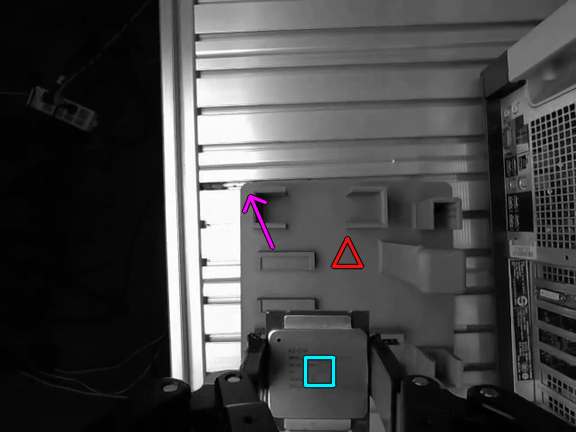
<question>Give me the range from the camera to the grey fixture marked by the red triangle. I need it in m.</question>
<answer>around 0.366 m</answer>
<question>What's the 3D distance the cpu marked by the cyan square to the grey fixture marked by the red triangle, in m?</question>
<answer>around 0.223 m</answer>
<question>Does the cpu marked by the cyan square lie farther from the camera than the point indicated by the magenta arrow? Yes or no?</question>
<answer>no</answer>
